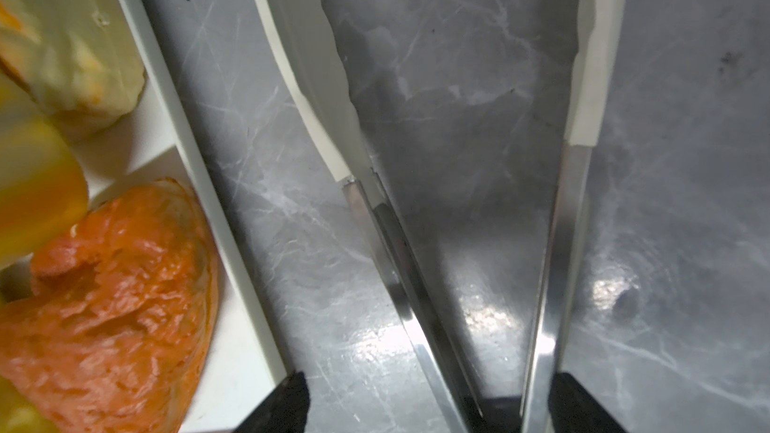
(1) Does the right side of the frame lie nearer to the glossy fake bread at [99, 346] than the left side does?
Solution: no
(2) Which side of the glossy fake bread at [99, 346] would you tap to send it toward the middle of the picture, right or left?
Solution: left
